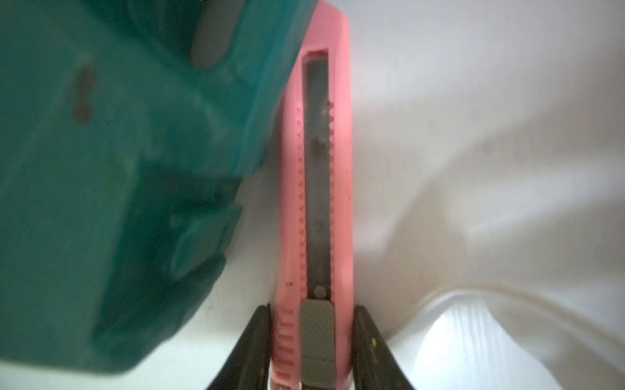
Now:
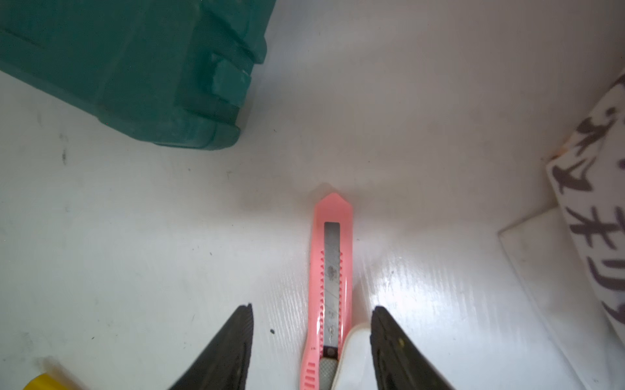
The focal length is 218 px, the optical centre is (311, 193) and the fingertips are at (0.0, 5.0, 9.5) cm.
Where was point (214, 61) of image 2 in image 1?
[175, 230]
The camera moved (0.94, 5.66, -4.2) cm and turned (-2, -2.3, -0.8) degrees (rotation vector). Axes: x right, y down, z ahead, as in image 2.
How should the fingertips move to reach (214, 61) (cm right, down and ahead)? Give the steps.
Same point in image 1: (175, 230)
Lens distortion: small
Corrected for the turn = (175, 230) rotated by (2, 2.3, 0.8) degrees = (187, 220)
Disparity in y = 220 - 61 = 159 px
Pixels from centre = 220 - 193 = 27 px
Depth = (focal length * move down - pixels from centre * move ahead) / disparity = (218 * 5.66 - 27 * (-4.2)) / 159 = (1233.88 - (-113.4)) / 159 = 1347.28 / 159 = 8.5 cm
Right of the camera ≈ -3.8 cm
Down from the camera ≈ -4.8 cm
Offset = (right, down, depth) - fingertips = (-3.8, -4.8, 8.5) - (0.0, 5.0, 9.5) = (-3.8, -9.8, -1.0) cm
If I closed now, would that point be between the fingertips? no
